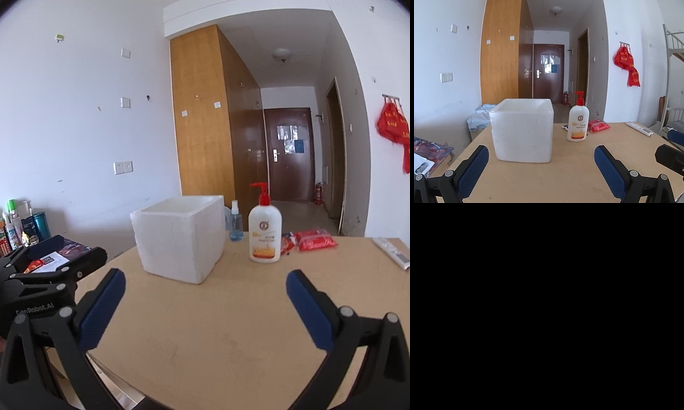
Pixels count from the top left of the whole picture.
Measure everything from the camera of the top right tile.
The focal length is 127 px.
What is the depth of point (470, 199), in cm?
19.9
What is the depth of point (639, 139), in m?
0.448
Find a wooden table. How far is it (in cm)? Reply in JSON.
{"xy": [550, 182], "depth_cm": 28.2}
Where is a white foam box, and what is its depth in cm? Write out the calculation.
Pixel: (521, 130)
Endpoints: (491, 130), (553, 130)
Apparent size = 553 - 491 = 62 px
True size ≈ 16.9 cm
Depth = focal length × true size / apparent size = 127 × 16.9 / 62 = 34.6 cm
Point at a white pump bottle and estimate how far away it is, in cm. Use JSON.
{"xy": [578, 121], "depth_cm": 45.1}
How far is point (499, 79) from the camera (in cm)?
168.6
